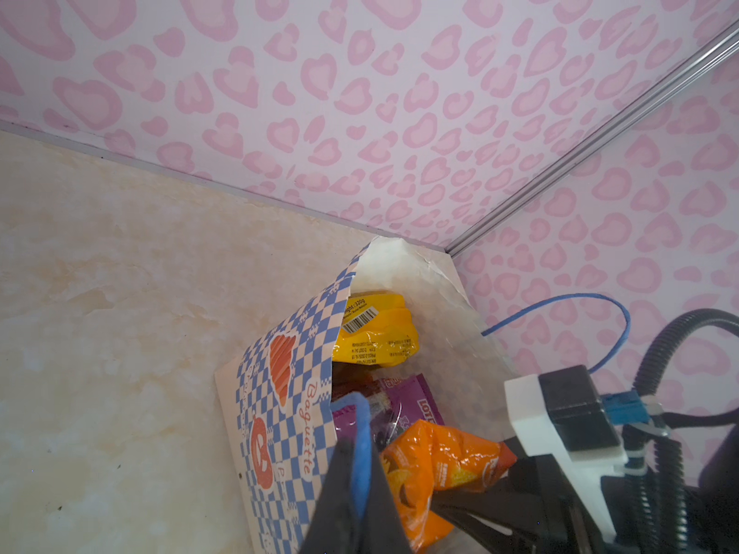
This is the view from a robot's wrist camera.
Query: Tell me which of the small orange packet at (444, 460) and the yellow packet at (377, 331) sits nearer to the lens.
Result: small orange packet
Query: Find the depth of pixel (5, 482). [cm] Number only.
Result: 25.0
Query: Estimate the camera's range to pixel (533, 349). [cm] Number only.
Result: 83.6
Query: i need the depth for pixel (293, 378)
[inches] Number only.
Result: 8.5
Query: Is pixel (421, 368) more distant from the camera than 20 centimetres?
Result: yes
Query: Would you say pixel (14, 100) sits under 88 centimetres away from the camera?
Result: yes
